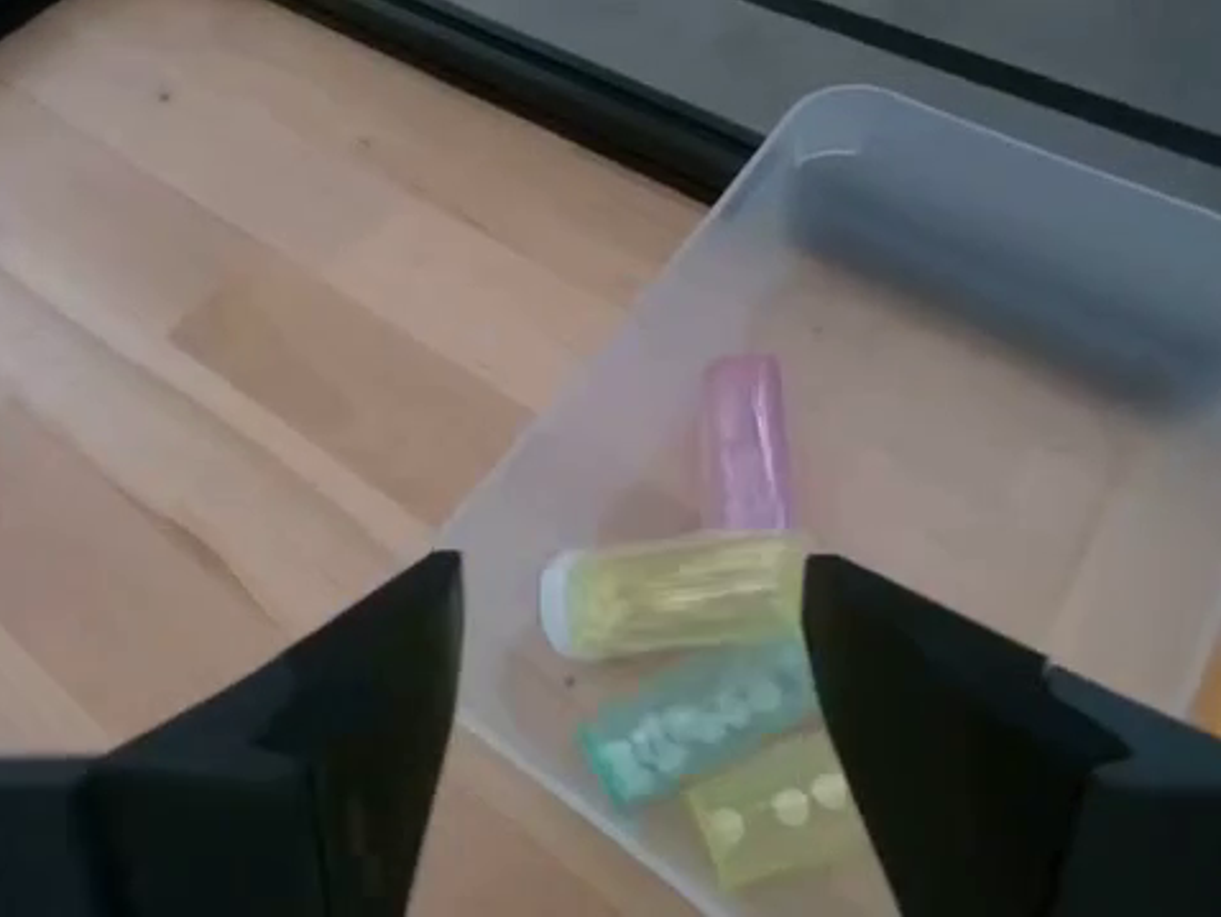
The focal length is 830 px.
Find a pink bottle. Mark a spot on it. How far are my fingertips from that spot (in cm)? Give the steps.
Where the fingertips would meet: at (642, 600), depth: about 10.9 cm
Pink bottle: at (742, 440), depth: about 23.9 cm
Forward = object depth - fingertip depth = 23.9 - 10.9 = 13.0 cm
Right of the fingertips: about 4.1 cm
Down from the fingertips: about -2.4 cm
Total distance = sqrt(forward^2 + right^2 + down^2) = sqrt(13.0^2 + 4.1^2 + (-2.4)^2) = 13.8 cm
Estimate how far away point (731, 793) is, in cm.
19.7
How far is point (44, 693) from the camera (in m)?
0.218
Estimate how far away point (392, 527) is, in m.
0.235
